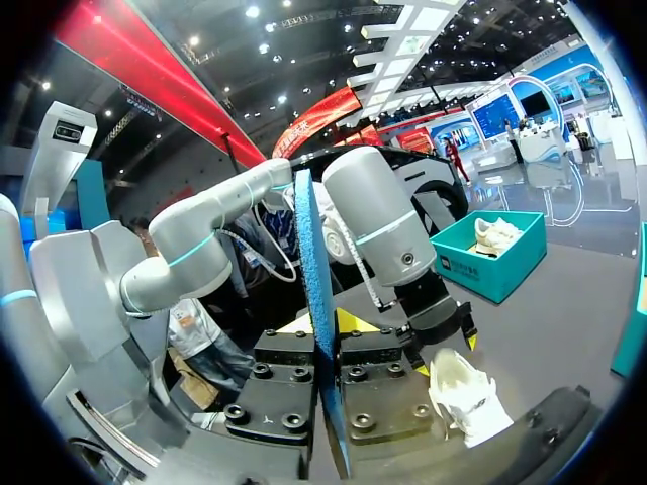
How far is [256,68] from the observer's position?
161.82 inches

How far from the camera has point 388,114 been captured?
6.577 m

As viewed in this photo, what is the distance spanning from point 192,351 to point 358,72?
7.601 metres

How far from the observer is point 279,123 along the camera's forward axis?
624.5 cm

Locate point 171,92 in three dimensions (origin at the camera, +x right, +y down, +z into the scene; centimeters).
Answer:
(-374.8, -335.8, 323.6)

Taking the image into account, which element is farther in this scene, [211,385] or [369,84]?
[369,84]

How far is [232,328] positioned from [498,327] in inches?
129.62

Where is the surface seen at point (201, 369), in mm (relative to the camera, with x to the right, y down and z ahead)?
(-827, 893, 1009)

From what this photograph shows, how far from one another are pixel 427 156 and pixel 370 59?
453.4cm

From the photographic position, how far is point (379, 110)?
6443 millimetres

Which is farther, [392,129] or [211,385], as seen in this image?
[392,129]

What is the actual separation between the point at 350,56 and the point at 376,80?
1334 millimetres

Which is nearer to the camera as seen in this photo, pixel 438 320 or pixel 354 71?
pixel 438 320

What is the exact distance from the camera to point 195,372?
39.21 inches

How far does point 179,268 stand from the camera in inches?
12.49

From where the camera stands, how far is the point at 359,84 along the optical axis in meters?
5.626

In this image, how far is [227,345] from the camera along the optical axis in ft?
3.981

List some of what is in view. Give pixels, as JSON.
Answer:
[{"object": "shoe", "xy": [460, 392]}, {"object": "insole", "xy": [315, 292]}]
